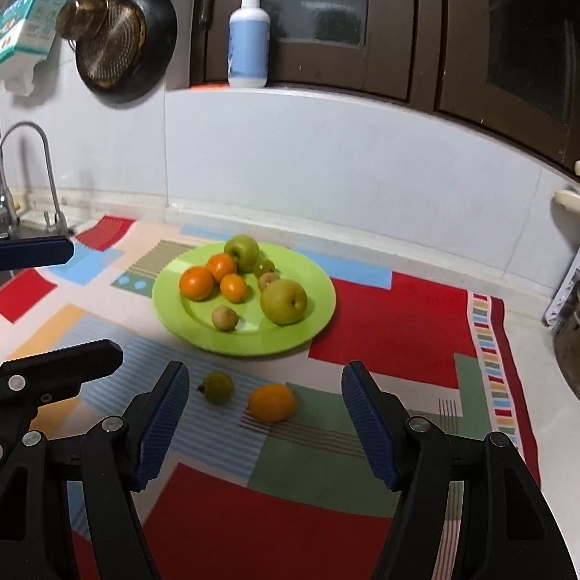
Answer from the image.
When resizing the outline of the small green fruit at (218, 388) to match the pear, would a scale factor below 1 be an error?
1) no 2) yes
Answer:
2
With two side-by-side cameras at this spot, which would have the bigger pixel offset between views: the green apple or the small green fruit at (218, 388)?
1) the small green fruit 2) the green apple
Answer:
1
